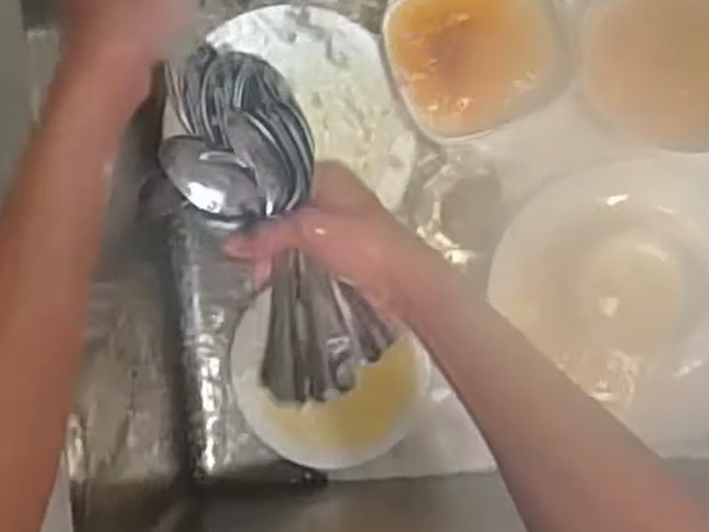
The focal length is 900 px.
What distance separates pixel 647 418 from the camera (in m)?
0.894

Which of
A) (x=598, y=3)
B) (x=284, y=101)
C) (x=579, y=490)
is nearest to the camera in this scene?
(x=579, y=490)

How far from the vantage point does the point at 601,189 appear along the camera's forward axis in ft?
2.920

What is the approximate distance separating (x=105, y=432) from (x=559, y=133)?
21.07 inches

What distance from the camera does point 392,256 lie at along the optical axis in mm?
543

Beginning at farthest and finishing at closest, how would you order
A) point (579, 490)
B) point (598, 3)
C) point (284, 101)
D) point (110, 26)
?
point (598, 3), point (284, 101), point (579, 490), point (110, 26)

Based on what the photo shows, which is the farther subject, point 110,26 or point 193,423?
point 193,423

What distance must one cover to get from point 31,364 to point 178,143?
21.6cm

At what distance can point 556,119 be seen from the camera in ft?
2.913

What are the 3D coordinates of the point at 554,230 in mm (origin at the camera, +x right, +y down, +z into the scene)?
(193, -35, 905)

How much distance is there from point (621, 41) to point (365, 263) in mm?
442

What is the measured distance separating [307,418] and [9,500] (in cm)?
55.5

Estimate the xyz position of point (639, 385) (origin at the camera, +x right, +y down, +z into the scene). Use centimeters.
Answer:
(26.6, 11.2, 89.3)

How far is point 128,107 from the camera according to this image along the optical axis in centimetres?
41.6

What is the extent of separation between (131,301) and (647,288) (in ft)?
1.651

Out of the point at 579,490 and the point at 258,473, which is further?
the point at 258,473

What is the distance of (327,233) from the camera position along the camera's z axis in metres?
0.557

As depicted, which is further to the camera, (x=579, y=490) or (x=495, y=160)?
(x=495, y=160)

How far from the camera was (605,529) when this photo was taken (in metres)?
0.435

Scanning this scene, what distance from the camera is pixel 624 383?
89.3cm

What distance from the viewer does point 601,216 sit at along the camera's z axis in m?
0.894

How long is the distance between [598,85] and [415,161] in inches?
7.25

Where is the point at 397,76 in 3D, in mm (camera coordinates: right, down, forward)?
(40, -180, 863)
